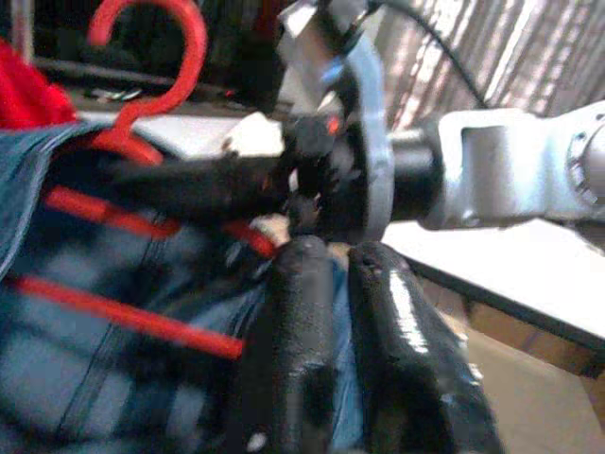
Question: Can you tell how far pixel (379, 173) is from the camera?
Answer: 16.0 cm

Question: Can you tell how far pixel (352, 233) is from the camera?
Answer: 17.3 cm

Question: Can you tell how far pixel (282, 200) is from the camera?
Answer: 16.7 cm

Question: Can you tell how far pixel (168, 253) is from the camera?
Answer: 23.3 cm

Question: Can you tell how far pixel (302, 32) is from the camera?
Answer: 16.1 cm

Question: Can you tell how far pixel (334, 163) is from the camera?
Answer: 16.2 cm

